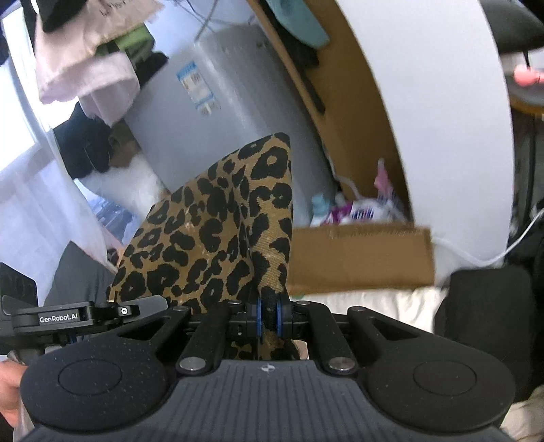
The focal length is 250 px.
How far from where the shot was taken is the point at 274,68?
0.723 m

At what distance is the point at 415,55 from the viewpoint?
27.2 centimetres

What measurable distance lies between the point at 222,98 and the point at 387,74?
0.400 m

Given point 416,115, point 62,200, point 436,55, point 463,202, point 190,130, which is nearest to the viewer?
point 436,55

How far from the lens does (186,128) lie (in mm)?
656

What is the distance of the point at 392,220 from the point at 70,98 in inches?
32.36

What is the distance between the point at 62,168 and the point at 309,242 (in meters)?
1.020

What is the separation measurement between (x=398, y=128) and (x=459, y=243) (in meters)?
0.299

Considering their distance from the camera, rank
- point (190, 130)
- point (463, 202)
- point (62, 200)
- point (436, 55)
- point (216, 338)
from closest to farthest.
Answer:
point (216, 338), point (436, 55), point (463, 202), point (190, 130), point (62, 200)

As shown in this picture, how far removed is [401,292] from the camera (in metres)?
0.570

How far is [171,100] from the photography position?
606 mm

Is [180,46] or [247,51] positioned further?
[180,46]

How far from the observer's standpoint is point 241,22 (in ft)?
2.275

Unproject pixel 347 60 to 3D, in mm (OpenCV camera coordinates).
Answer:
(221, -473, 563)

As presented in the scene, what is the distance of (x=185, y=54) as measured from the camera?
1.647 feet

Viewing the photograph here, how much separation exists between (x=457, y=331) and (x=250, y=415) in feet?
1.868

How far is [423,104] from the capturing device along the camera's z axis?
0.320m

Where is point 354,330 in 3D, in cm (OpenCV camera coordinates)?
(3.0, 3.5, 8.0)

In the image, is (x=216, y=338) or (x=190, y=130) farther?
(x=190, y=130)

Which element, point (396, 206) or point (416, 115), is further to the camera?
point (396, 206)

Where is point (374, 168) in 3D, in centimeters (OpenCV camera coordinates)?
(35.0, -20.5, 76.8)

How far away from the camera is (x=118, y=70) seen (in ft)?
1.439

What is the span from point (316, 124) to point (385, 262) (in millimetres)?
475
